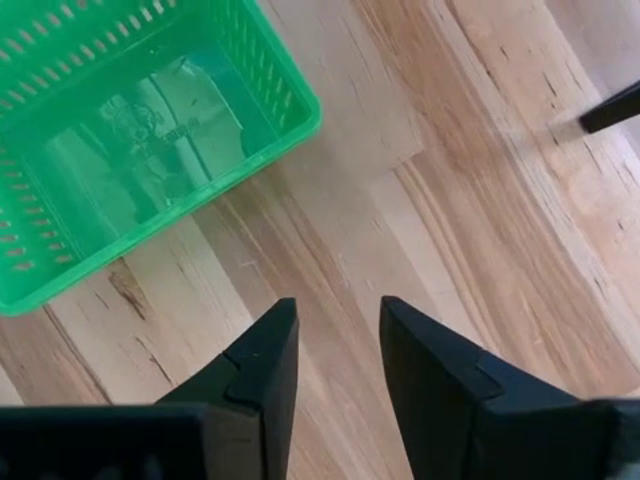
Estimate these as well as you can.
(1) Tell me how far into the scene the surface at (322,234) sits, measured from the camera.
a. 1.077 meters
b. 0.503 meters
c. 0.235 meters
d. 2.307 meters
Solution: c
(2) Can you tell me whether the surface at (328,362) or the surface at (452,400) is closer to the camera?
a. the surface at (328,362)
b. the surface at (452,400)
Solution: b
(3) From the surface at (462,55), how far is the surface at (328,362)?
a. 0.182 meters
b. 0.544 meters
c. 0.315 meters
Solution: a
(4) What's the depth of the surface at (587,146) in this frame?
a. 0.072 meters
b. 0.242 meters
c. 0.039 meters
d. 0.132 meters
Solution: b
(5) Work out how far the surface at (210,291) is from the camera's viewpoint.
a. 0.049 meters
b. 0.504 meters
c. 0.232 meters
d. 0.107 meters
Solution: c
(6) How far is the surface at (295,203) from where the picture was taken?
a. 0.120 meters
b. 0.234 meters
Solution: b
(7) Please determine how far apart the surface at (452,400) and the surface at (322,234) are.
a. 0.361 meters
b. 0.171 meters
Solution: b
